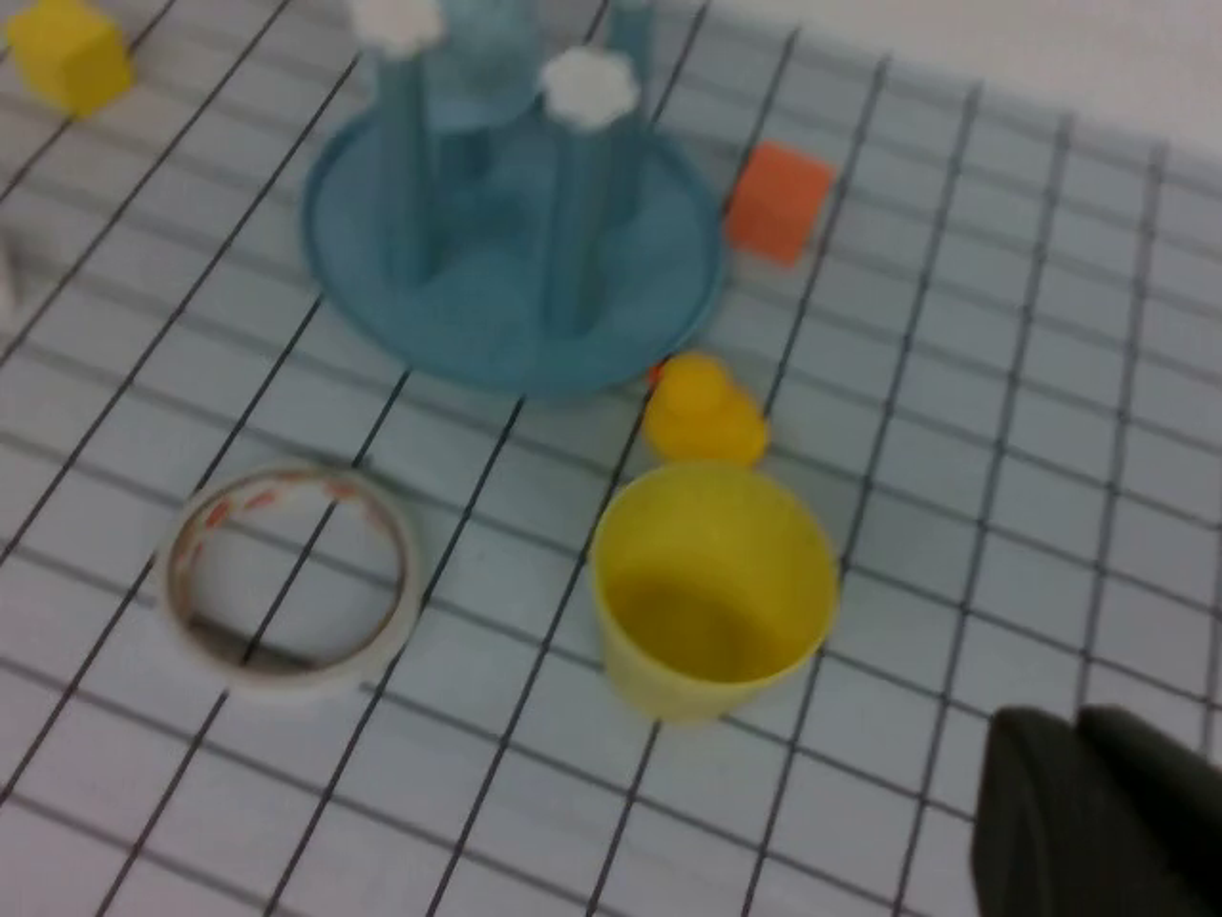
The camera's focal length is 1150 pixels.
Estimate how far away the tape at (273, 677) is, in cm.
40.1
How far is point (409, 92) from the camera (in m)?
0.418
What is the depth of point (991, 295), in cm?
54.5
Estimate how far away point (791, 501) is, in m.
0.381
